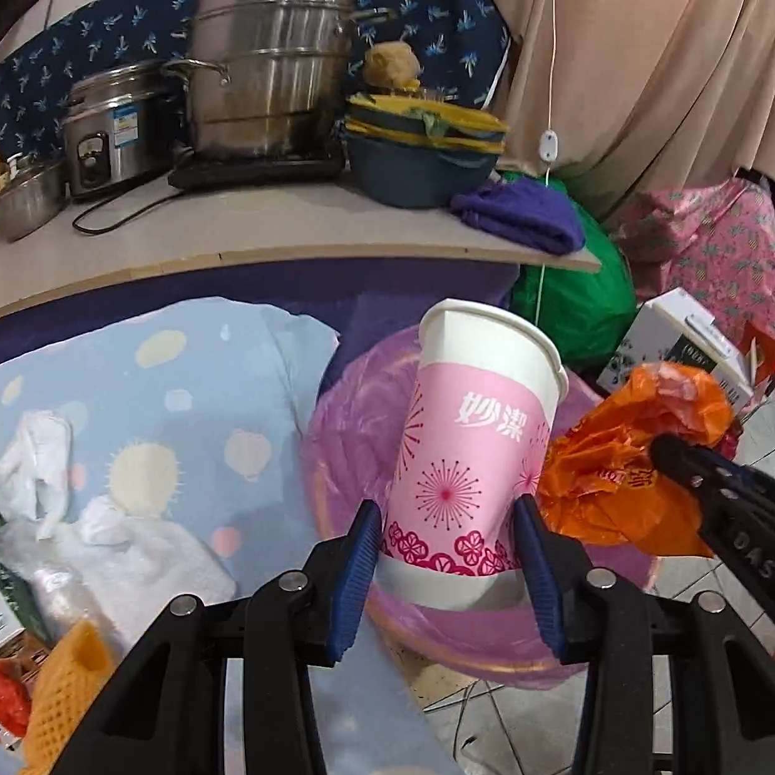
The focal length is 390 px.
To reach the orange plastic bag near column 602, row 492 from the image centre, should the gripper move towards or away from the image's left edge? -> away from
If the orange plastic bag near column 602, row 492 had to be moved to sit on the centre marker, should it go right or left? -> left
